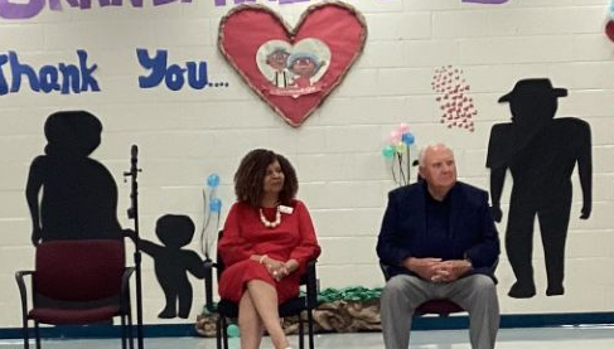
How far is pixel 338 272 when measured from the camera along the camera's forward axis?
7.72 m

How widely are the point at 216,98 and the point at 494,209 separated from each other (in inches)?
74.8

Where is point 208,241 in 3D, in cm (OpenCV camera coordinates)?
(-62, 42, 772)

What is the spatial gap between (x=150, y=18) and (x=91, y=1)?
15.3 inches

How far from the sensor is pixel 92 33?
25.6 ft

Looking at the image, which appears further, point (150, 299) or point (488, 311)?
point (150, 299)

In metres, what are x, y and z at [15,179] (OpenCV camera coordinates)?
(-1.85, 0.03, 7.80)

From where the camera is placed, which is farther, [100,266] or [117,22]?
[117,22]

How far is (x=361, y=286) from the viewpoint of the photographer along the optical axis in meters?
7.71

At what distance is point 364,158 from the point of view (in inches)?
303

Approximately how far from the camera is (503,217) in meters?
7.65

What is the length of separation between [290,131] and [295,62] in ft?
1.44

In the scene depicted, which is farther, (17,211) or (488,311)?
(17,211)

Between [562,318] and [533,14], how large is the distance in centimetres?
192

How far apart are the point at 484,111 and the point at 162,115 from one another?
204 centimetres

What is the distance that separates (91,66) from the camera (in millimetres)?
7784

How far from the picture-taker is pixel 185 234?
7.75 meters

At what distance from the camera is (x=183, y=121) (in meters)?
7.76

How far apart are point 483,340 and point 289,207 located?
1.06 metres

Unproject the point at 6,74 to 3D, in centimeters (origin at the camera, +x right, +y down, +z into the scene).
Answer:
(-190, -63, 781)

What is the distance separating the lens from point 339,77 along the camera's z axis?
25.2ft
